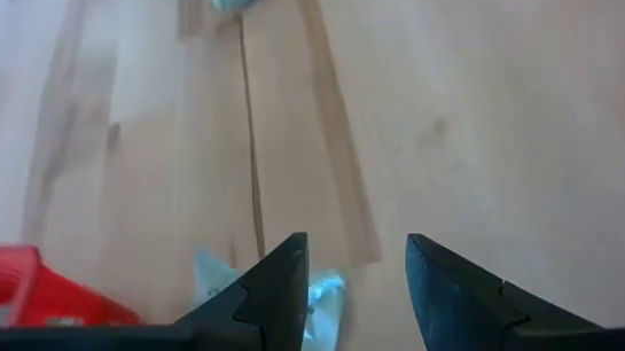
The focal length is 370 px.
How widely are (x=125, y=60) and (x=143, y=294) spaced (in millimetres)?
149

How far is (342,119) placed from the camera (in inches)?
6.22

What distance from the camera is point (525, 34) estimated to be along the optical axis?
0.145 m

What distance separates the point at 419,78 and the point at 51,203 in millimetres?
196

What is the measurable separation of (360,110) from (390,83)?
0.057 feet

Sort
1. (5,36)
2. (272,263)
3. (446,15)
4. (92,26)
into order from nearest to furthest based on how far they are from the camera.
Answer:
(272,263)
(446,15)
(92,26)
(5,36)

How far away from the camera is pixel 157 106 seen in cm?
20.3

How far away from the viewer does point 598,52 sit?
132 mm

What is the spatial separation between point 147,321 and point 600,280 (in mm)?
159

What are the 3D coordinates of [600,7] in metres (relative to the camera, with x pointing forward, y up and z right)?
(0.139, 0.064, 0.110)

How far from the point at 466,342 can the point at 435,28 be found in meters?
0.136

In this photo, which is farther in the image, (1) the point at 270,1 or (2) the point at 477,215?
(1) the point at 270,1

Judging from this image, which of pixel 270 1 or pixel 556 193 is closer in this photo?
pixel 556 193

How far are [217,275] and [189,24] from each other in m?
0.162

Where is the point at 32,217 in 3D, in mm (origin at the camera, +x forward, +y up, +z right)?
(199, -22, -148)

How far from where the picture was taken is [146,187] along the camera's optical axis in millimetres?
180

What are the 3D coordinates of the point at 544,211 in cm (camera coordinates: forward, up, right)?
(11.6, -1.2, 7.4)

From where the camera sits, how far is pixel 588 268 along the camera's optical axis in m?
0.105

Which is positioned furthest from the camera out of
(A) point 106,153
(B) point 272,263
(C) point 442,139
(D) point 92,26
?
(D) point 92,26

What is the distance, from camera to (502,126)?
0.132 metres

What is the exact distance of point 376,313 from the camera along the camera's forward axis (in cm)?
12.0

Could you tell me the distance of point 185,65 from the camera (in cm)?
20.9
